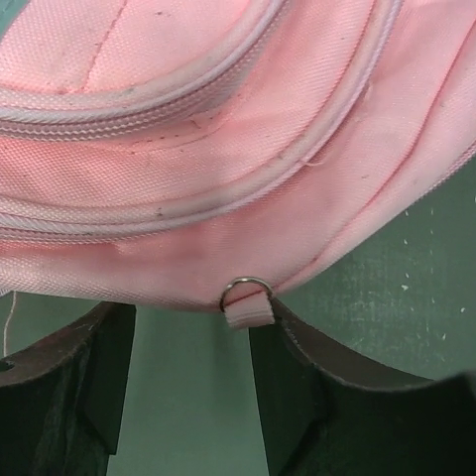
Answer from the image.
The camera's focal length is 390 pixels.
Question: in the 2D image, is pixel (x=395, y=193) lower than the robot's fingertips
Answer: No.

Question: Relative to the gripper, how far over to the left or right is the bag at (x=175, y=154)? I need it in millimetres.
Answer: 3 mm to the left.

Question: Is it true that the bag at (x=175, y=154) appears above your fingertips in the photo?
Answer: Yes.

